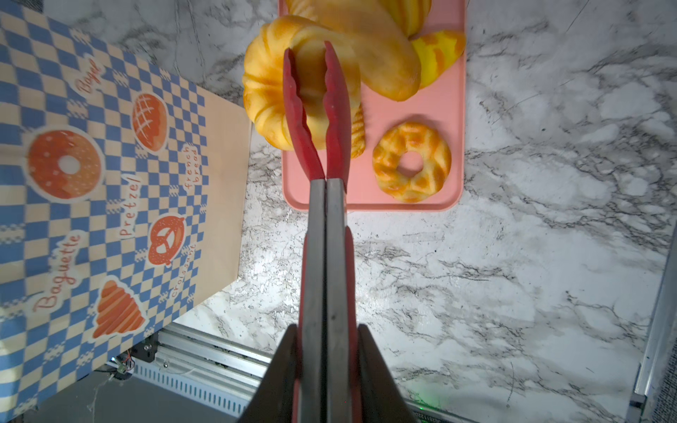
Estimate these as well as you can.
**Of the point at (443, 401) and the point at (192, 216), which one is farther from the camera?**
the point at (443, 401)

**Let me check the distance from the point at (291, 330) to the point at (192, 216). Report lengths in meters. No need to be exact.**
about 0.26 m

**Find how much deeper the point at (146, 179) is than the point at (291, 330) in this image. Report lengths in meters. No need to be exact.**
about 0.14 m

**Is the point at (205, 214) more distant from the camera than 0.72 m? Return a boolean.**
false

